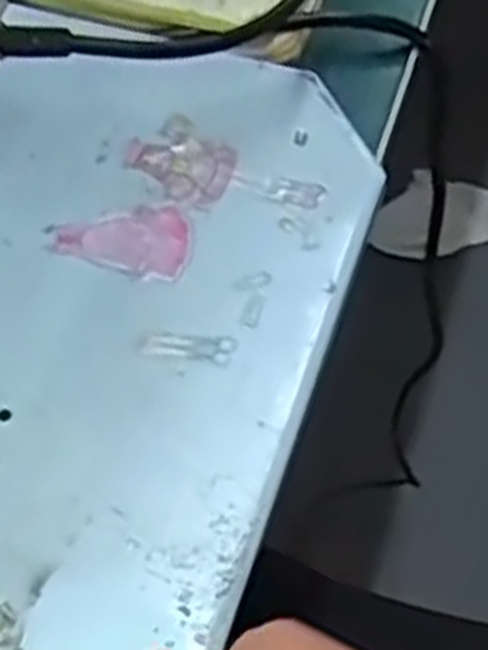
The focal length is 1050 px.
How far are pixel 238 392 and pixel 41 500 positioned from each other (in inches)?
2.59

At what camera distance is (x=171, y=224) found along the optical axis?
1.126 ft

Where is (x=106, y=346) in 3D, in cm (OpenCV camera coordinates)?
(-4.2, 0.7, 31.8)

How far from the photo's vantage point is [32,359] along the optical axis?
31.6 centimetres

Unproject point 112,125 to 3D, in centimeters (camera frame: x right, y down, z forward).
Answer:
(-4.5, -6.7, 36.4)

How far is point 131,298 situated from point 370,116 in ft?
0.502

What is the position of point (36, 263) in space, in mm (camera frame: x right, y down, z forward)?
(-66, -19, 335)

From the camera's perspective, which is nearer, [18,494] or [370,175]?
[18,494]

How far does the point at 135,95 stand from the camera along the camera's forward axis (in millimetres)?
369

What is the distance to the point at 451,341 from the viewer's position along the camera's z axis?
1345mm

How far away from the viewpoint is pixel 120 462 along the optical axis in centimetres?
29.9

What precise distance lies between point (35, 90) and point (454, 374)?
103.0 cm

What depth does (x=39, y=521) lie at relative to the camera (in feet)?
0.944

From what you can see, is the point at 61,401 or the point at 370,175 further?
the point at 370,175

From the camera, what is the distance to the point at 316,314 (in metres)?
0.326

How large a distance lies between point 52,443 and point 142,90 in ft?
0.440

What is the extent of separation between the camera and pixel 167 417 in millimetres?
306

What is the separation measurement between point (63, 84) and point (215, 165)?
0.064 meters

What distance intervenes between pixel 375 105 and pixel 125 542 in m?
0.220

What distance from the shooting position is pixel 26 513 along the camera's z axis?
0.289 m
